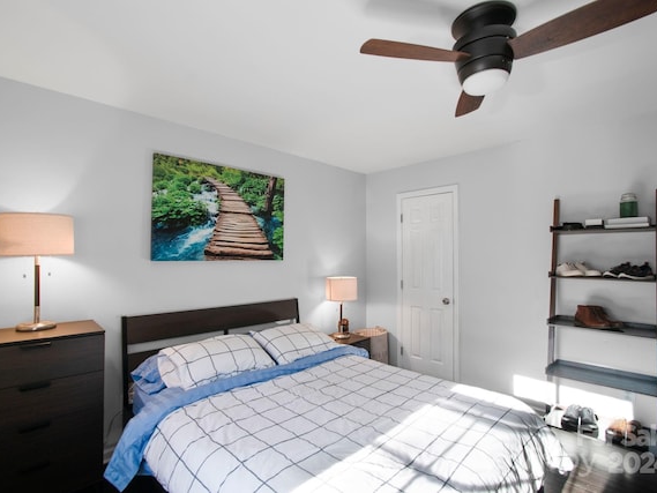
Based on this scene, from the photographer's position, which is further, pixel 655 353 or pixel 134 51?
pixel 655 353

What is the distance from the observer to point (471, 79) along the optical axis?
1.57 metres

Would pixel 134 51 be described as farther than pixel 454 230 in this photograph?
No

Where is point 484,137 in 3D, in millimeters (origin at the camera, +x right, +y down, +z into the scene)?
(1440, -1003, 3131)

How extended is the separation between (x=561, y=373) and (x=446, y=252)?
58.6 inches

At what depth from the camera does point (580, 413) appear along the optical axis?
8.67 feet

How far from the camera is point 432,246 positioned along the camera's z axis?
12.5 feet

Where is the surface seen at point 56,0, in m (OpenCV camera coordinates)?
(-1.18, -1.06, 1.45)

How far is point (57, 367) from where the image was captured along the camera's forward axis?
6.21 ft

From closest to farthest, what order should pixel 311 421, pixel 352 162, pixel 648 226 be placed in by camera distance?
pixel 311 421, pixel 648 226, pixel 352 162

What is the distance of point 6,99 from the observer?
6.80 ft

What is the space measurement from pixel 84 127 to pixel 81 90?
24 cm

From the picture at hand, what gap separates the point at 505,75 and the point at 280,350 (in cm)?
223

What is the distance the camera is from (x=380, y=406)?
1887mm

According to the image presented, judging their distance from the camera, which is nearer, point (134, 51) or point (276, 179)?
point (134, 51)

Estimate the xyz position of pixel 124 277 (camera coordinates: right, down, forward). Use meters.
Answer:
(-1.51, 0.23, 2.49)

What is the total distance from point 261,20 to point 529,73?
1593 millimetres

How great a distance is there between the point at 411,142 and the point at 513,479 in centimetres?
269

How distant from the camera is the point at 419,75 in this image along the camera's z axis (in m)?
2.05

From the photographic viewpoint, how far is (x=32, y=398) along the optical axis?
1813mm

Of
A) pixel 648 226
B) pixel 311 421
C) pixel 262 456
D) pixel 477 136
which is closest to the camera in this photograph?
pixel 262 456

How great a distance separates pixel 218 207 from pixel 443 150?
2.32m

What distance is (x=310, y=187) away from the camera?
3.77 meters
